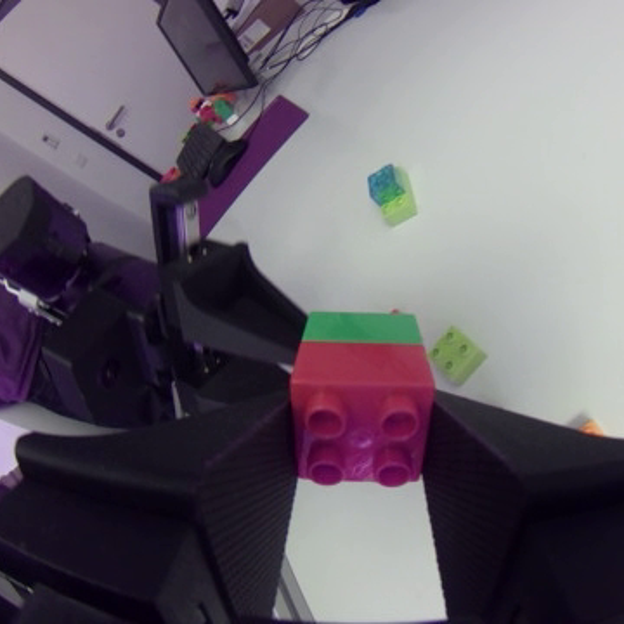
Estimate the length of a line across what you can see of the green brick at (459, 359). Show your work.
Actual size ≈ 3.4 cm
Edges: (439, 341), (472, 371)
Size in pixels = √((472 − 439)² + (371 − 341)²) = 45 px
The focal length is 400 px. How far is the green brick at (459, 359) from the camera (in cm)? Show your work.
Distance from the camera = focal length × actual size ÷ size in pixels = 400 × 3.4 ÷ 45 = 30.2 cm
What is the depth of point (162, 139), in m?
2.109
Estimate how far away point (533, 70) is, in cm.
37.5
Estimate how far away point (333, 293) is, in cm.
42.1
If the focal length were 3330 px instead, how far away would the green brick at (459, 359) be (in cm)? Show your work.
Distance from the camera = focal length × actual size ÷ size in pixels = 3330 × 3.4 ÷ 45 = 251.6 cm
